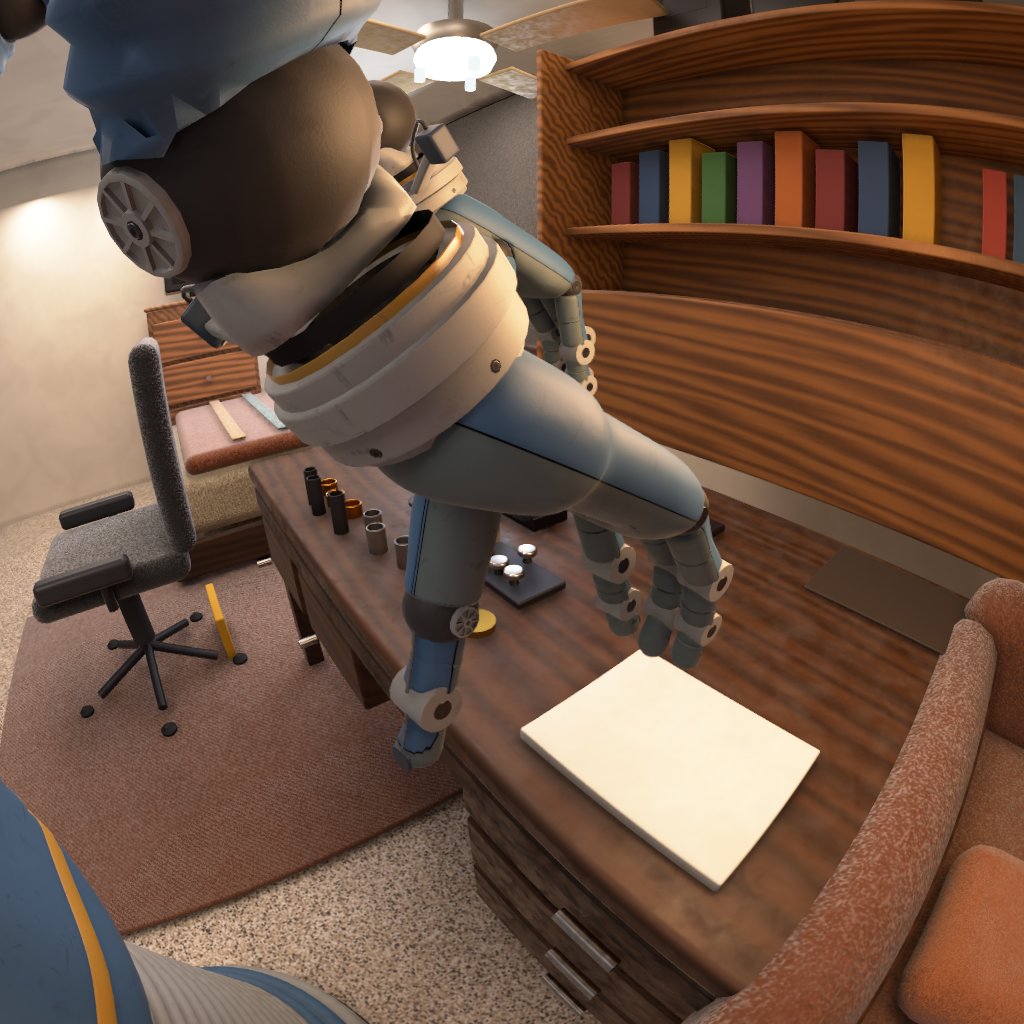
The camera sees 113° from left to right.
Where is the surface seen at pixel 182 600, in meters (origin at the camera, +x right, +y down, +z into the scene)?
(-1.473, 0.396, 1.972)

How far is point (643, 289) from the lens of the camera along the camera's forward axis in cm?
188.6

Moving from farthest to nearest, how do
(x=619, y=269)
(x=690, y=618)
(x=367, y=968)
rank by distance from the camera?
(x=619, y=269) → (x=367, y=968) → (x=690, y=618)

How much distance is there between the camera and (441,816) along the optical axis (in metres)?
1.182

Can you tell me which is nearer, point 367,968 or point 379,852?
point 367,968

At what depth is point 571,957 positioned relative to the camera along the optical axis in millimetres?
579

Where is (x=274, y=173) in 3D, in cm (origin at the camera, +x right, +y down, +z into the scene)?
(-5.3, -7.5, 9.0)

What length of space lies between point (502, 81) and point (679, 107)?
3.197ft

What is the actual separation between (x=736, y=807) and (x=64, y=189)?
4.616 meters

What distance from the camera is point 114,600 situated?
1146mm

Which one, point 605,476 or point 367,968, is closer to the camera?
point 605,476

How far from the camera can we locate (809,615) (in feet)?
2.434

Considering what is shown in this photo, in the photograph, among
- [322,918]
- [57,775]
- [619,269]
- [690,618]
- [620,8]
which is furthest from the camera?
[619,269]

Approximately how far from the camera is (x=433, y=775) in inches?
50.38

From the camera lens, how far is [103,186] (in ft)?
0.258

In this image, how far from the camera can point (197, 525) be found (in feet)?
6.771

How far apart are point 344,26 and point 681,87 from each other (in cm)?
208.6

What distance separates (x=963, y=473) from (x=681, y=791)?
39.87 inches

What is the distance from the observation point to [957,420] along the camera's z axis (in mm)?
845

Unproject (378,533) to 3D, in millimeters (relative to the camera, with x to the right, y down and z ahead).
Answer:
(-242, 39, 918)

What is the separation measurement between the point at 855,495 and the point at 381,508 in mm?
1155

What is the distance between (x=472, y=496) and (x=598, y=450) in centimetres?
4.2

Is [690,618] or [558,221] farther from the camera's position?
[558,221]
